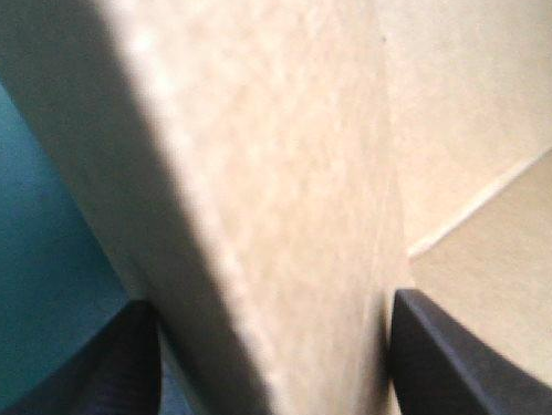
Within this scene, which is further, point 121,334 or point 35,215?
point 35,215

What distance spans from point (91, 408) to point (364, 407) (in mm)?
58

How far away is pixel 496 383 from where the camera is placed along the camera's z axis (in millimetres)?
81

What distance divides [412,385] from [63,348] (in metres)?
0.17

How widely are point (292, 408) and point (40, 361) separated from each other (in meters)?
0.17

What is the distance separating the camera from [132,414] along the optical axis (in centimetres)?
9.8

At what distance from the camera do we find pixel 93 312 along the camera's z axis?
0.23 m

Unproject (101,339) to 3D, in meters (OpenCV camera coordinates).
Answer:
(-0.031, 0.023, 0.097)

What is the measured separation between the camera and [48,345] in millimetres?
224

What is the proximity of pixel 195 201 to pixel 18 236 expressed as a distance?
0.18 meters

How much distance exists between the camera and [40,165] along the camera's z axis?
8.66 inches

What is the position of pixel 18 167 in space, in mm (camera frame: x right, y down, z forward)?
(-103, -16, 217)

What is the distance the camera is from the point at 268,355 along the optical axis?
0.08 metres

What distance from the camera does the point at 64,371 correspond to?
0.286ft

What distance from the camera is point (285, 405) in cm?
8.4

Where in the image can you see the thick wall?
[283, 230]

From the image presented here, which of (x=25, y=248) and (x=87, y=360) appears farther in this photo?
(x=25, y=248)

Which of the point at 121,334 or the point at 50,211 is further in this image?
the point at 50,211
